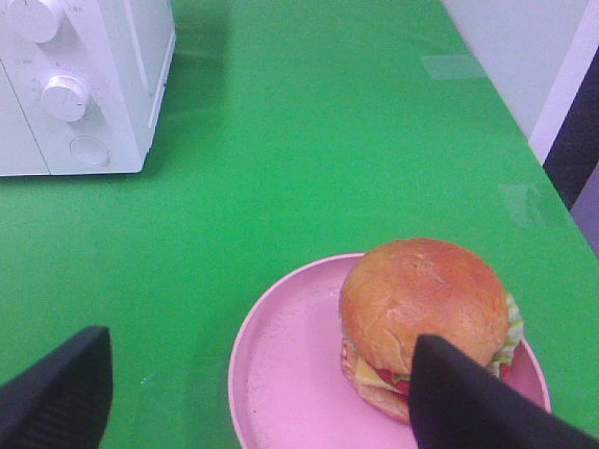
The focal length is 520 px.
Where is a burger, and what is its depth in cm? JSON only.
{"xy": [422, 314], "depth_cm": 30.3}
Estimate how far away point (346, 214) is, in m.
0.48
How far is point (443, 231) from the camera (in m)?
0.46
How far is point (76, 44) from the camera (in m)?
0.41
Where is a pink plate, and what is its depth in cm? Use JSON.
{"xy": [286, 396], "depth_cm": 36.6}
